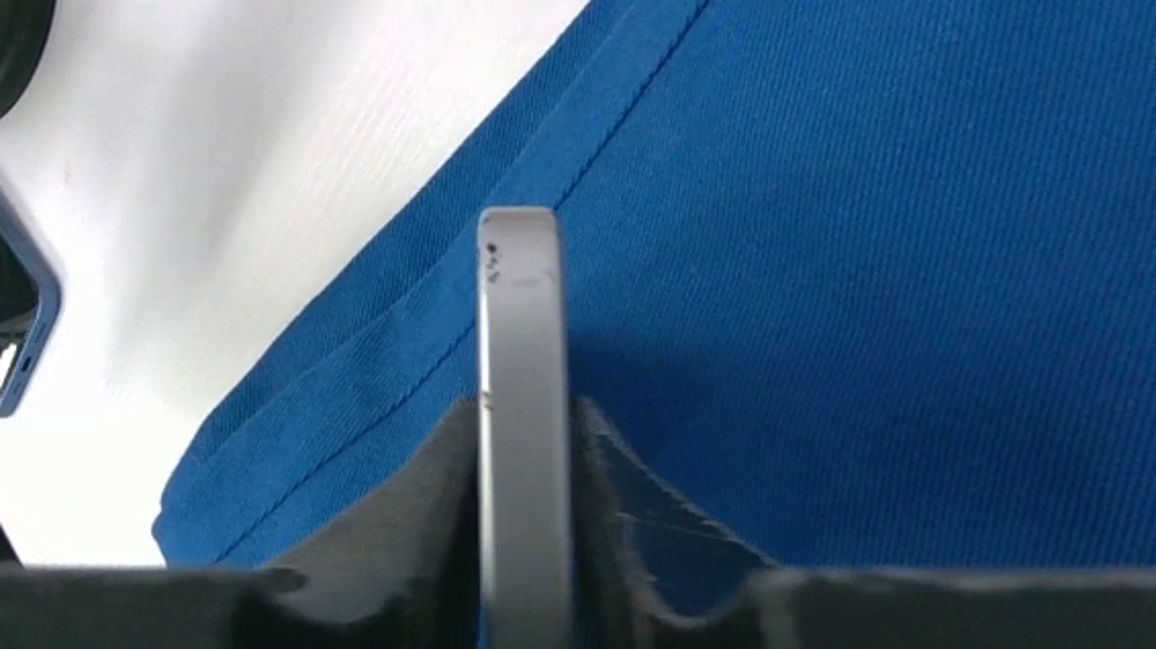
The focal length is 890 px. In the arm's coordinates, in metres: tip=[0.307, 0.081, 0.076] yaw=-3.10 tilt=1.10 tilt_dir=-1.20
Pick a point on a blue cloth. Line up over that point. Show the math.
Blue cloth: at (950, 131)
Going straight down, the gripper lands at: (644, 413)
Gap right in the image ~ 0.064 m
Gap up in the image ~ 0.048 m
Image right, in the arm's axes = (cos(yaw), sin(yaw)) = (cos(-3.10), sin(-3.10)) = (-0.999, -0.042)
Image up, in the arm's axes = (-sin(yaw), cos(yaw)) = (0.042, -0.999)
Move = gap right * image right + gap up * image up = 0.064 * (-0.999, -0.042) + 0.048 * (0.042, -0.999) = (-0.062, -0.051) m
Goal = tip + move = (0.307, 0.081) + (-0.062, -0.051) = (0.245, 0.030) m
Length of the move = sqrt((-0.062)**2 + (-0.051)**2) = 0.080 m
Lined up already (within 0.02 m)? 0.080 >= 0.02, so no
